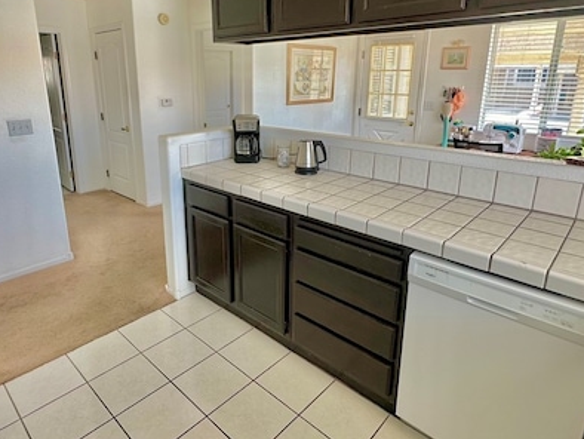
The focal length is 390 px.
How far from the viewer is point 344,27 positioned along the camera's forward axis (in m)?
1.87

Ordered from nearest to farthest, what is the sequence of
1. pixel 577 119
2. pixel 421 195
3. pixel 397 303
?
1. pixel 397 303
2. pixel 421 195
3. pixel 577 119

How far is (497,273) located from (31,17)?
323 centimetres

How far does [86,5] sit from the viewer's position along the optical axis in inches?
163

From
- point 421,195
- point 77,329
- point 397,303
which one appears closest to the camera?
point 397,303

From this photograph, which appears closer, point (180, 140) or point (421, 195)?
point (421, 195)

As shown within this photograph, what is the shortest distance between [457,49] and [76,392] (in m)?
4.71

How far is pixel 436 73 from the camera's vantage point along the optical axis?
452 centimetres

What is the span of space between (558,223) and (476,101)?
320 cm

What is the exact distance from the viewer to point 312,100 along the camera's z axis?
12.6 feet

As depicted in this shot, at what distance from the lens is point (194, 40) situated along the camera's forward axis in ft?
13.9

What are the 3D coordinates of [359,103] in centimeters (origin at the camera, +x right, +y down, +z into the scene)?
(81, -144, 469)

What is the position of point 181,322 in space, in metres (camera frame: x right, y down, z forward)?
(-0.71, 0.64, 2.49)

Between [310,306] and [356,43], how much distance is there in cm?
353

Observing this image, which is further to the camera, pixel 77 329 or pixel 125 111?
pixel 125 111

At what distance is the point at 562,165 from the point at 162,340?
2222mm

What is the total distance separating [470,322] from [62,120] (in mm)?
4815

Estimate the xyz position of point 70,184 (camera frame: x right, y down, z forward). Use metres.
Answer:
(-2.93, -0.47, 4.86)

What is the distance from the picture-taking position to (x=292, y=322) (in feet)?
7.09

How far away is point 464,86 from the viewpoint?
440 centimetres

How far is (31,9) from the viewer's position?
249 cm

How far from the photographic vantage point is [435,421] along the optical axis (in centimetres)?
173

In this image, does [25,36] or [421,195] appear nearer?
[421,195]
